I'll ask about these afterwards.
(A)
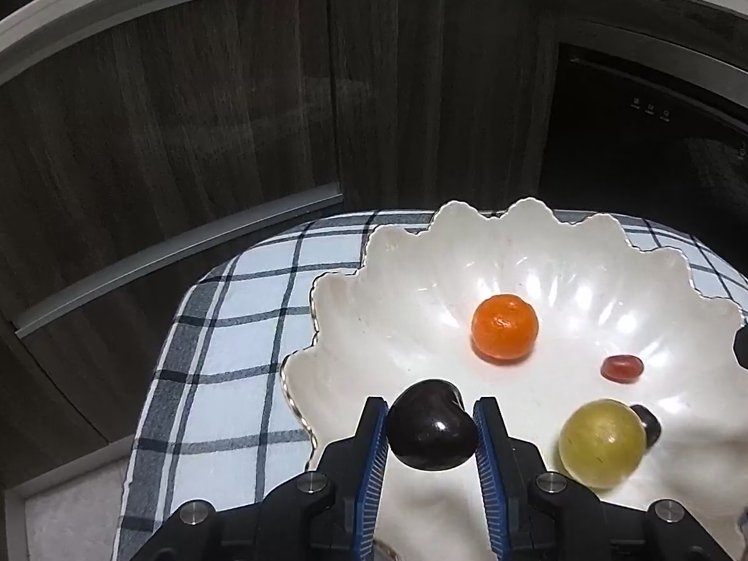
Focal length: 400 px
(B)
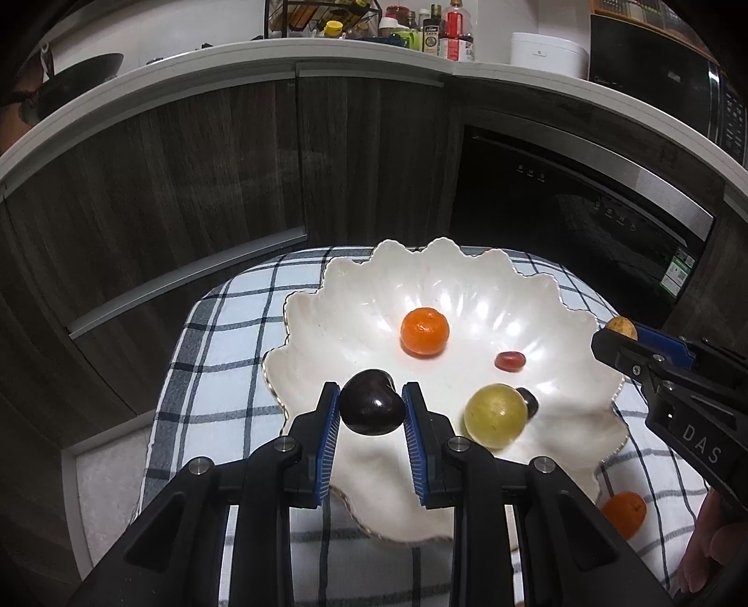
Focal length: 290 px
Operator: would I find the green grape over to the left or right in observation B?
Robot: Right
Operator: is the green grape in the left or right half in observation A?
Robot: Right
